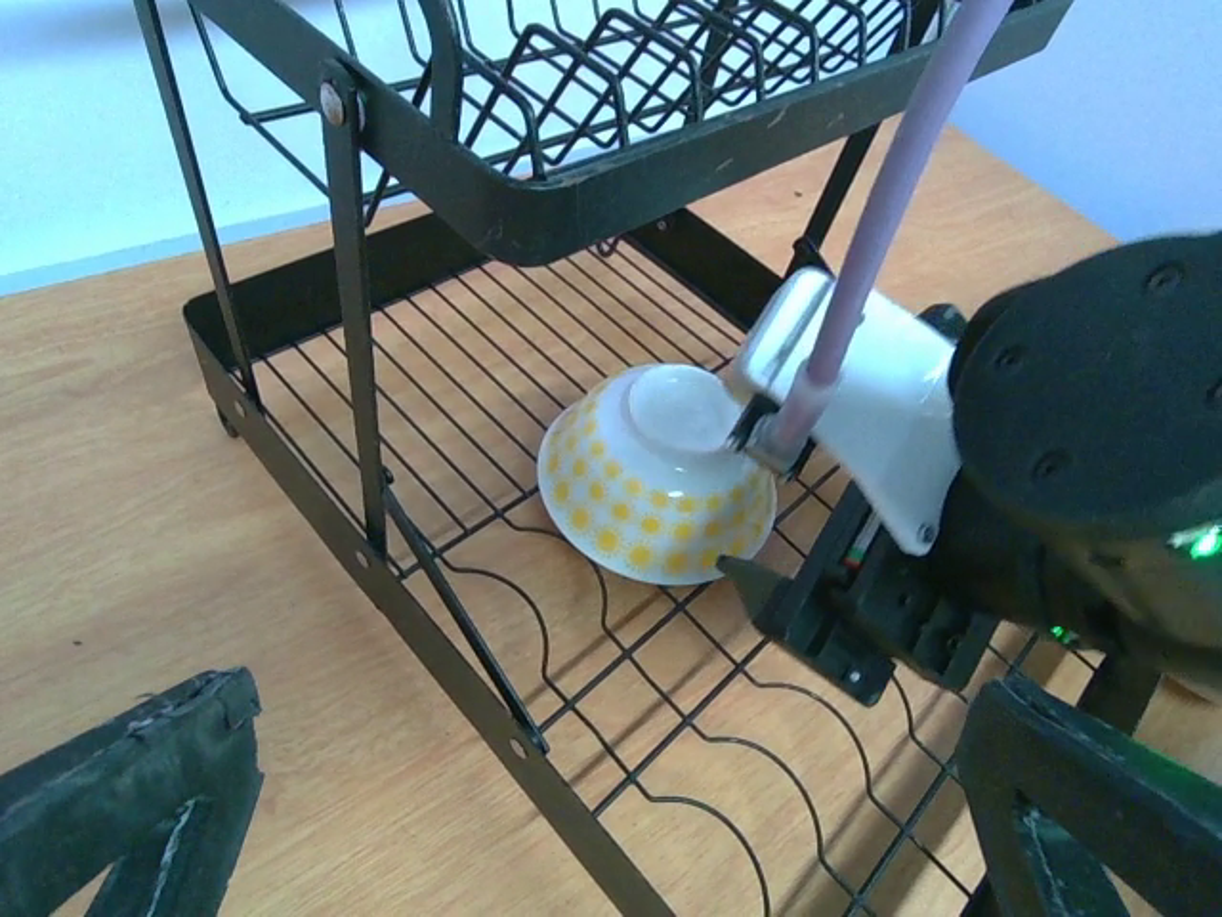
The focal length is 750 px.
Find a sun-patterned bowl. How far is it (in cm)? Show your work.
Position in the image: (646, 491)
Edges: (607, 380), (699, 581)
Size in pixels = √((699 − 607)² + (581 − 380)²) = 221 px
Actual size ≈ 10.3 cm
Depth = focal length × actual size / size in pixels = 750 × 10.3 / 221 = 35.0 cm
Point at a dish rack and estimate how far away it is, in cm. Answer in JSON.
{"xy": [396, 367], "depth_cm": 43.0}
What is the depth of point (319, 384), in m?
0.412
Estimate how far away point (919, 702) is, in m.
0.359
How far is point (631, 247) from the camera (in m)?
0.539
